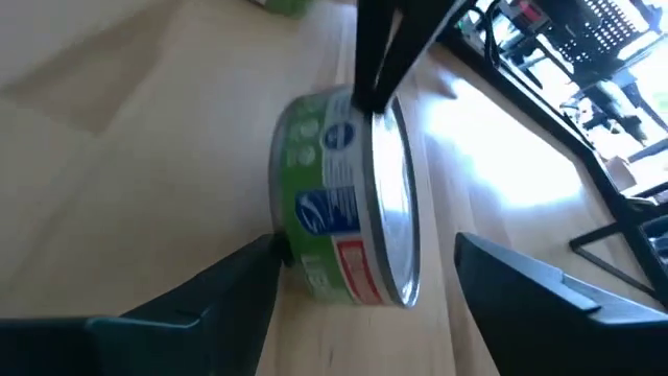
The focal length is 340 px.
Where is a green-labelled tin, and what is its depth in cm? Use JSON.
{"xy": [341, 179], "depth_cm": 9.3}
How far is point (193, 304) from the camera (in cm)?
6.2
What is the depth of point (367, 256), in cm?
9.5
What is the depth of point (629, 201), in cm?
51.3
